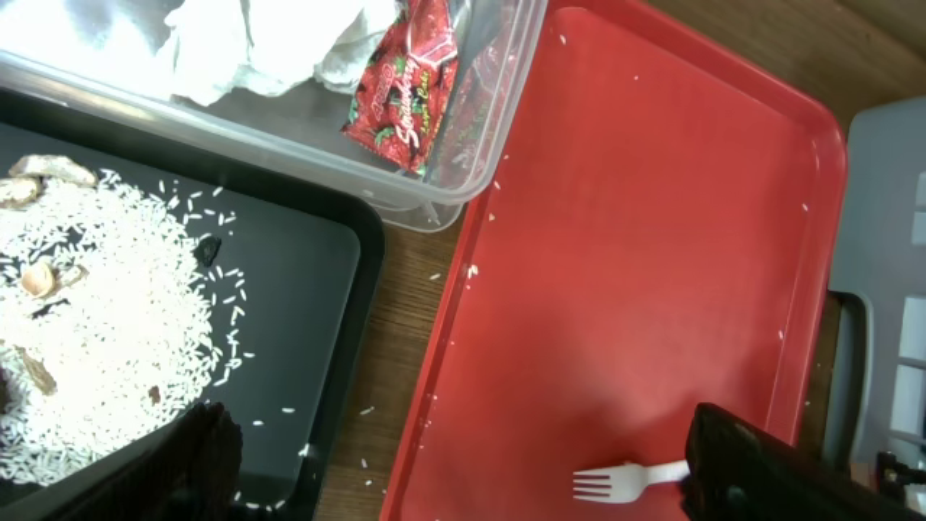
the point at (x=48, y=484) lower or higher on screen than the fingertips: Lower
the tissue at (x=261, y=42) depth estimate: 23.7 cm
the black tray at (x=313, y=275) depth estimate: 26.9 cm
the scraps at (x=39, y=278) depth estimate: 22.5 cm
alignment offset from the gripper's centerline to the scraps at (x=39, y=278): 20.6 cm left, 3.4 cm down
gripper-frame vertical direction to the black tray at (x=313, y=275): Down
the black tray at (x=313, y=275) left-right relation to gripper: Left
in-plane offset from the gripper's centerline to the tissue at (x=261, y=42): 10.3 cm left, 6.8 cm up
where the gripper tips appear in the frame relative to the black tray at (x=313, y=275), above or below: Below
